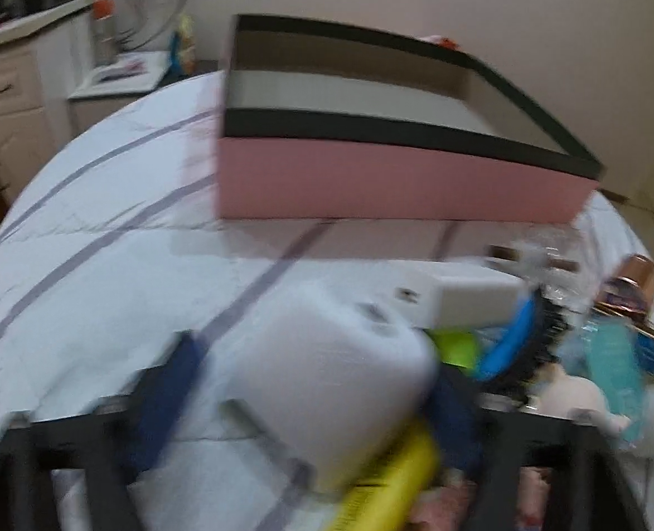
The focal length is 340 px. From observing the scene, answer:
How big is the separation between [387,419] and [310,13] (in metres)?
1.344

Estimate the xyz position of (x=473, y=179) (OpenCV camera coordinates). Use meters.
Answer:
(0.081, -0.046, 0.172)

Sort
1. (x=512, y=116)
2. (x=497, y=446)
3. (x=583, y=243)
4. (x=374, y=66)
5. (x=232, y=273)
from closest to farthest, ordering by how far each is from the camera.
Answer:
1. (x=497, y=446)
2. (x=232, y=273)
3. (x=583, y=243)
4. (x=512, y=116)
5. (x=374, y=66)

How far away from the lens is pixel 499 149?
0.160m

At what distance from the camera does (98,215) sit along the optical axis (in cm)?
14.0

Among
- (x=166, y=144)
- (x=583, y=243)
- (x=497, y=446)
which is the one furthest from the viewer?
(x=583, y=243)

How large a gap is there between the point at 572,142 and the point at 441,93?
17.5cm

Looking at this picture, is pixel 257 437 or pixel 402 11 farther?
pixel 402 11

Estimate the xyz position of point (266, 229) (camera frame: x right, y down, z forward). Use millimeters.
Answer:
(-29, -17, 160)

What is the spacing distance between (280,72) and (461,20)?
51.69 inches

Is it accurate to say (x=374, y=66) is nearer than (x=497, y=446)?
No

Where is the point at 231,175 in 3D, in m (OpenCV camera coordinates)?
(-0.041, -0.039, 0.141)

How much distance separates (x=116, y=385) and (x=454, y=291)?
12.1cm

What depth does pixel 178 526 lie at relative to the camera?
7.3 cm

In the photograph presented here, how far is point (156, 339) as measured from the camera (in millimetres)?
112

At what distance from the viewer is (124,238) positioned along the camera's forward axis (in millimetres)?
136

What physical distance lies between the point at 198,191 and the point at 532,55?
1.810 metres

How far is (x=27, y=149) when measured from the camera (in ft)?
2.227

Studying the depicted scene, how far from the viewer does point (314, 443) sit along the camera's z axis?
0.084m

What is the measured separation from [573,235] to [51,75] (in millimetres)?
1139

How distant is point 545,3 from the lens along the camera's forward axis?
3.273ft

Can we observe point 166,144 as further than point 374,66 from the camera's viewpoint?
No

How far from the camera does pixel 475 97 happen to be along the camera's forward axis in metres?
0.334
